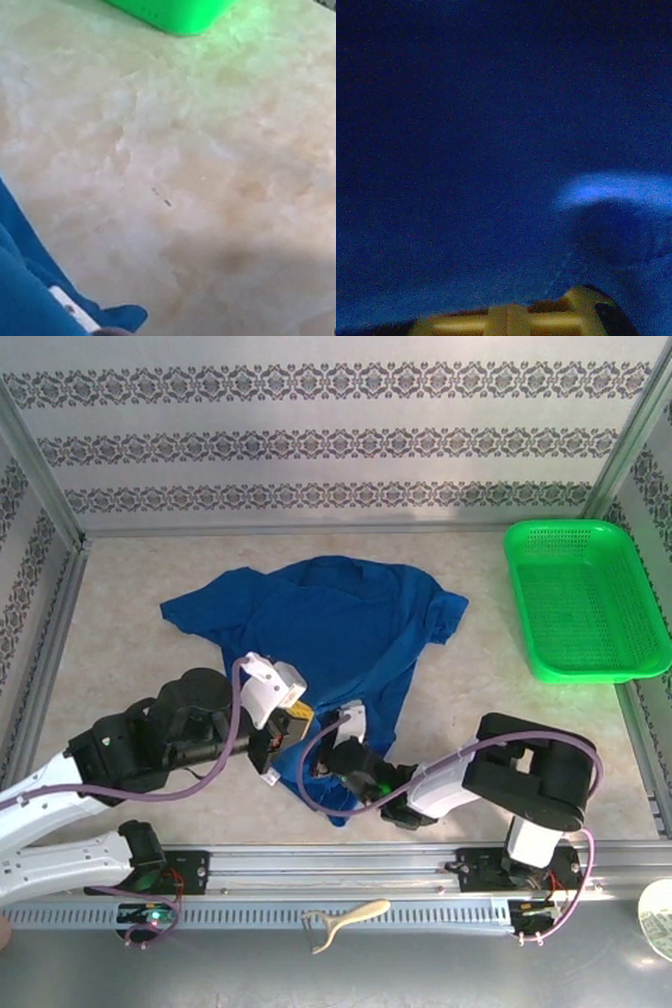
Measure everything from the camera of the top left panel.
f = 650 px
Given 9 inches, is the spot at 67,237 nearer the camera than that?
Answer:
No
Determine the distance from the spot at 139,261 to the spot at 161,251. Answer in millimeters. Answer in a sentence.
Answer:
The distance of the spot at 139,261 from the spot at 161,251 is about 18 millimeters.
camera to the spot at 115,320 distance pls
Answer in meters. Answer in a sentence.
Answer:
The camera is separated from the spot at 115,320 by 0.39 meters.
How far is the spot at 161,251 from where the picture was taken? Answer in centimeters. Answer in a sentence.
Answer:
The spot at 161,251 is at a depth of 45 centimeters.
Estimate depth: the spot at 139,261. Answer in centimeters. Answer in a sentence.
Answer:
The camera sees the spot at 139,261 at a depth of 45 centimeters.
